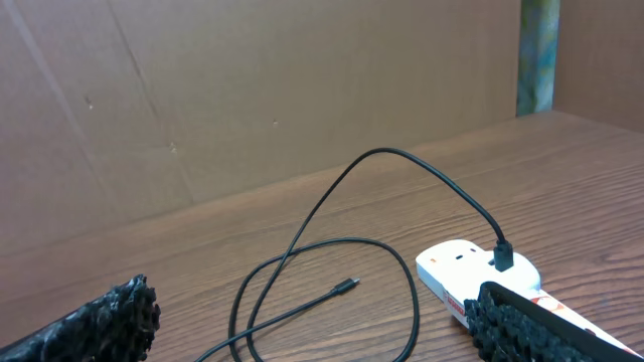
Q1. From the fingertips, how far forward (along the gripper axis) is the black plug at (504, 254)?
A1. Approximately 13.3 centimeters

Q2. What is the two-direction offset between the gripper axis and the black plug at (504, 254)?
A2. Right by 14.3 centimeters, down by 8.6 centimeters

